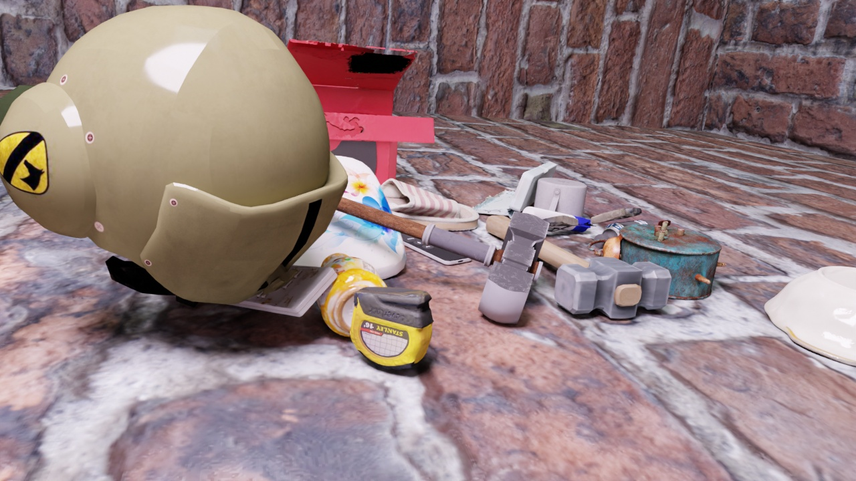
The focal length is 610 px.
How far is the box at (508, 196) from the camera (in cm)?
108.5
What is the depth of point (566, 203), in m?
0.96
